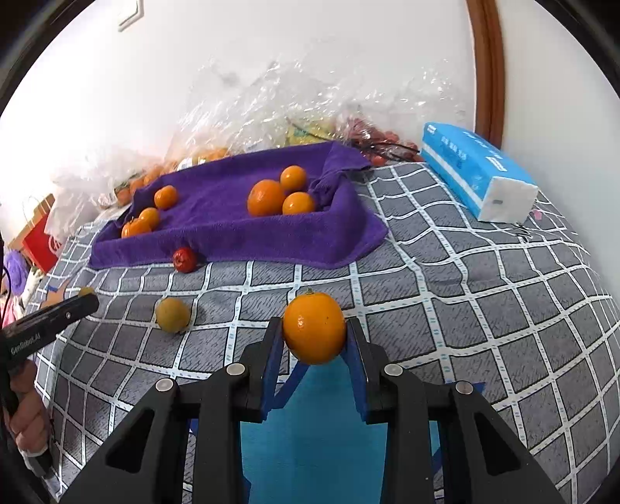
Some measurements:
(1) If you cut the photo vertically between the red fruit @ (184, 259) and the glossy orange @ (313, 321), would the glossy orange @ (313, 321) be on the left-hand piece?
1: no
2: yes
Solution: 1
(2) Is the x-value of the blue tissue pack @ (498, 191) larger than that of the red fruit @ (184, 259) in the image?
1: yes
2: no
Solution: 1
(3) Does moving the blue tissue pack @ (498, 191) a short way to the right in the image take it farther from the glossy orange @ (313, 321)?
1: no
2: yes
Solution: 2
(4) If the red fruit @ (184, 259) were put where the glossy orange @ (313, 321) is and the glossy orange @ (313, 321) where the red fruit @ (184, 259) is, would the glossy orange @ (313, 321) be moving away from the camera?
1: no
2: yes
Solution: 2
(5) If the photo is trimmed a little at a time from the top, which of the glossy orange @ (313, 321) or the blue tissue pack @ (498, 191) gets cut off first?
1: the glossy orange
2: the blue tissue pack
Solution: 2
